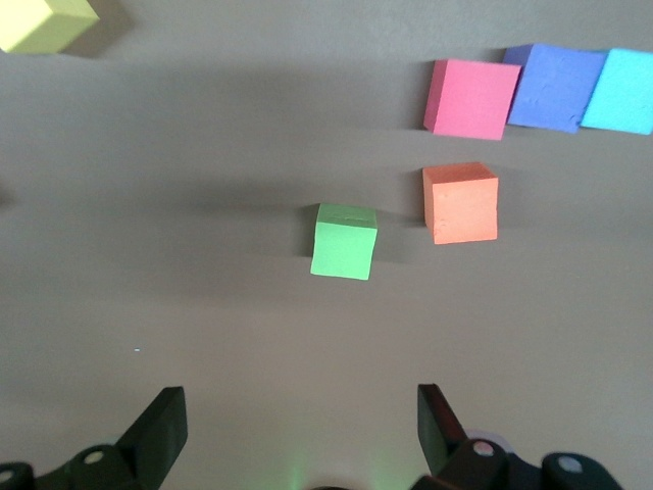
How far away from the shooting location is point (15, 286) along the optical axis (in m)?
0.508

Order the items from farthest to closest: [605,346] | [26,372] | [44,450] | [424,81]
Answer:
1. [44,450]
2. [26,372]
3. [605,346]
4. [424,81]

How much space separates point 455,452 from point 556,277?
41.6 cm

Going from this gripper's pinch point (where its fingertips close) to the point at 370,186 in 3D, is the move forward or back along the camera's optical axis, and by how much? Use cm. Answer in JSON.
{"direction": "forward", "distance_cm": 26.0}

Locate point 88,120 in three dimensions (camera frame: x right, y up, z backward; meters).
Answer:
(-0.253, 0.132, -0.411)

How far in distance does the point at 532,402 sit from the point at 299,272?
1.212ft

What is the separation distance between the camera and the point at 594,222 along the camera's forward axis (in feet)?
1.388

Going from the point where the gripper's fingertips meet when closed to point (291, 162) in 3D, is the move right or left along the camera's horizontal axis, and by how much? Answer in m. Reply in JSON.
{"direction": "left", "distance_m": 0.029}

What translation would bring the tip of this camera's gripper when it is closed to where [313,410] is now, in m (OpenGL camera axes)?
(-0.011, -0.178, -0.407)

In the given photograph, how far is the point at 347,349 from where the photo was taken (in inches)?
20.42

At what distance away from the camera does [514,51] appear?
1.108ft

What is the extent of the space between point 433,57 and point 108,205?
1.259ft

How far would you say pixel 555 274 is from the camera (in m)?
0.452

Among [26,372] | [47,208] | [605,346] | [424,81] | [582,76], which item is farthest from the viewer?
[26,372]

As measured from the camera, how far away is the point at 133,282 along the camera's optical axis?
1.625ft

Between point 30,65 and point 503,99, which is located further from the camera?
point 30,65

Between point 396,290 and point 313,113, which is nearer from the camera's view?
point 313,113

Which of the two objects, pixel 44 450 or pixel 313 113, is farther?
pixel 44 450

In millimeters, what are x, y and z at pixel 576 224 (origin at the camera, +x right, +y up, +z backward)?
(269, 25, -425)

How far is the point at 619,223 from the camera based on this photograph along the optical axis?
42.1 centimetres

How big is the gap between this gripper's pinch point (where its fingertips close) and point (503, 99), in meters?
0.287

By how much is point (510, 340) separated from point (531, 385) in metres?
0.084

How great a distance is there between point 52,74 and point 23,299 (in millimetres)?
301

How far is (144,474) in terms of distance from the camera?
0.116 meters

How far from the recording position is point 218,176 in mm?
429

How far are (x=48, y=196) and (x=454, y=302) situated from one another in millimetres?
493

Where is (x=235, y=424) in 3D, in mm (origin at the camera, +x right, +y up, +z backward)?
(-142, -268, -594)
